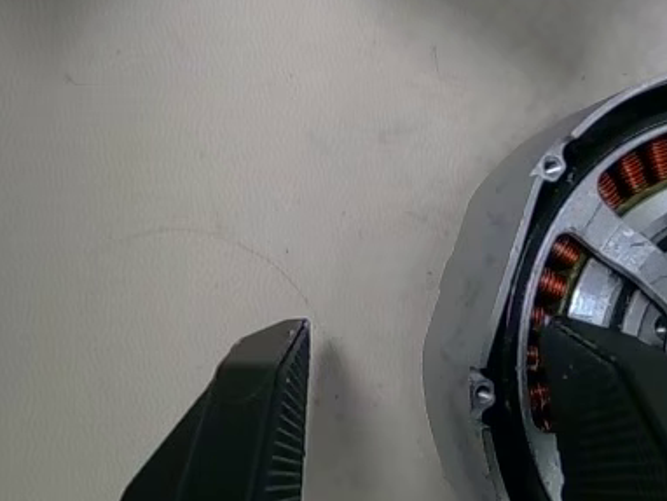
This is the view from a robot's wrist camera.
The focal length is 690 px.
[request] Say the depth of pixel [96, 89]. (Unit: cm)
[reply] 11.8 centimetres.
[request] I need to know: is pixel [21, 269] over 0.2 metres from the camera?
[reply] Nope.
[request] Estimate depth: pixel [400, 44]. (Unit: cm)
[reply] 12.8 centimetres.
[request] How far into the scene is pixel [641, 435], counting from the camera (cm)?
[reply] 6.7 centimetres.
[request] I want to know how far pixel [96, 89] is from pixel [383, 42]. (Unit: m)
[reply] 0.051 metres.
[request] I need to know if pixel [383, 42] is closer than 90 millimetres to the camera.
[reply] Nope.
